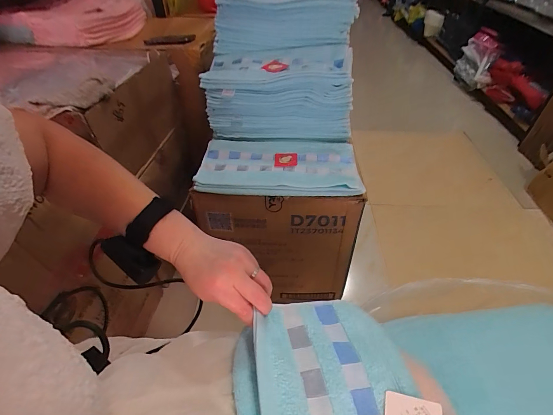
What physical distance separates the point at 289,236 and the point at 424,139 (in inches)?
41.14

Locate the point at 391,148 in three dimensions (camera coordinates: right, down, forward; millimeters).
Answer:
(516, -266, 1345)

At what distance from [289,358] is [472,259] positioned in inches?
36.10

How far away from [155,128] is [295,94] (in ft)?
1.28

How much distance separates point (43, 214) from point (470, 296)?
772mm

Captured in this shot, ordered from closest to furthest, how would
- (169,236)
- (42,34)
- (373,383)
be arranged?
(373,383), (169,236), (42,34)

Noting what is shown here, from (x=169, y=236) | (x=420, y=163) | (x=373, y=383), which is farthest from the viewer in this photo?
(x=420, y=163)

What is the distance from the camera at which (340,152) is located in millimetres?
677

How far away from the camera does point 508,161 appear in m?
1.36

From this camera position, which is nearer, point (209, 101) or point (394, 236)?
point (209, 101)

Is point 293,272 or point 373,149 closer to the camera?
point 293,272

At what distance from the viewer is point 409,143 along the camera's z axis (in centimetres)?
135.8

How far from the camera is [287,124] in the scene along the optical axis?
0.72m

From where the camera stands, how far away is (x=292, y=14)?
76.0 cm

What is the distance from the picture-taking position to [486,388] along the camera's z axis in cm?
41.7

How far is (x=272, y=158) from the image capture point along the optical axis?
2.229ft

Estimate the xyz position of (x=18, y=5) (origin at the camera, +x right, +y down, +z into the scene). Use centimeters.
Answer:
(-89.9, -70.5, 104.3)

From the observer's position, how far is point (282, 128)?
72.4cm

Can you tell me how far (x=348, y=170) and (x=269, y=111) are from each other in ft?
0.76

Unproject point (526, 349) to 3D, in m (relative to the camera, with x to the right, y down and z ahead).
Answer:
(0.370, 0.210, 0.443)

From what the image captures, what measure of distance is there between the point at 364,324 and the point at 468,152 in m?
1.32

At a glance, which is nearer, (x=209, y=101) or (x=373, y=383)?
(x=373, y=383)

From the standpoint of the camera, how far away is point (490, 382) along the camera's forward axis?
1.382 feet
